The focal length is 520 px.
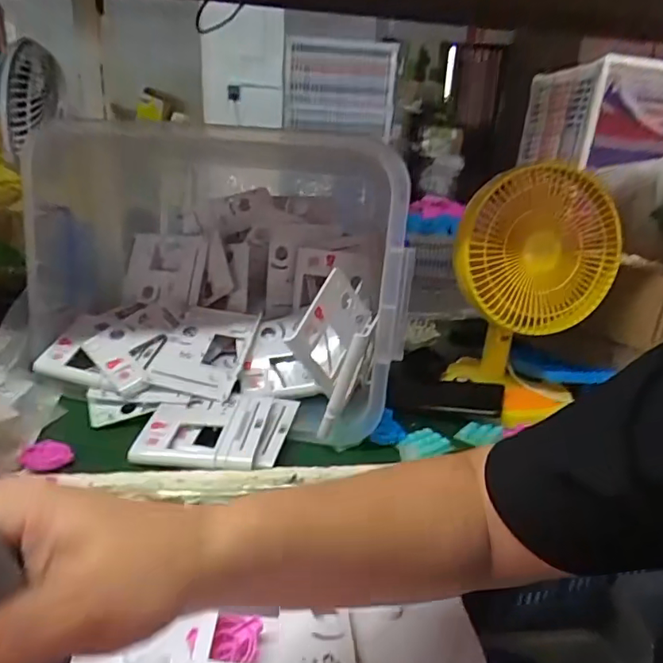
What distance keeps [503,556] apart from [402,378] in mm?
486

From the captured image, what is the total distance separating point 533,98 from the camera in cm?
204.4

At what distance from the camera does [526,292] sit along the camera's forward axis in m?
0.69

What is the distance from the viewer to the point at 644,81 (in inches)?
83.01

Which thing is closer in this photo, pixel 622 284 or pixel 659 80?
pixel 622 284

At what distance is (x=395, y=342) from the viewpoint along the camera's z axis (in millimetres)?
614

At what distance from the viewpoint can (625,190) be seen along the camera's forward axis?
1442mm

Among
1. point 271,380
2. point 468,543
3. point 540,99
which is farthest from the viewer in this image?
point 540,99

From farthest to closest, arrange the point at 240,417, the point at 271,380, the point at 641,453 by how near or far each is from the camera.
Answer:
1. the point at 271,380
2. the point at 240,417
3. the point at 641,453

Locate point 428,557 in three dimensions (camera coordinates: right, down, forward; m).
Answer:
(0.058, 0.136, 0.316)

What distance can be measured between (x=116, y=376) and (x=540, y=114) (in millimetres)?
2072

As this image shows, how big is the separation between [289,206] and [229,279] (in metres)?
0.15

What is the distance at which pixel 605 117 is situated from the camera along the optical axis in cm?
213.1

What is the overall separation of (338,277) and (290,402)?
0.18m

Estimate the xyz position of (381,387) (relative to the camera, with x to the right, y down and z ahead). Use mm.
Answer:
(60, 67, 628)

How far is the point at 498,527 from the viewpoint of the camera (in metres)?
0.34

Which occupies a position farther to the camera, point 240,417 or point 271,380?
point 271,380

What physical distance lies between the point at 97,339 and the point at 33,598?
0.58 m

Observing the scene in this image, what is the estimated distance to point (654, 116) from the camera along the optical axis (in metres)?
2.19

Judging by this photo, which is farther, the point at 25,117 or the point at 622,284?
the point at 25,117

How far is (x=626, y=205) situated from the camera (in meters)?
1.37

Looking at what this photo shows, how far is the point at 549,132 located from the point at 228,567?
95.91 inches

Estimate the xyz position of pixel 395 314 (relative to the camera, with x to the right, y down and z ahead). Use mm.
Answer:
(73, -19, 600)
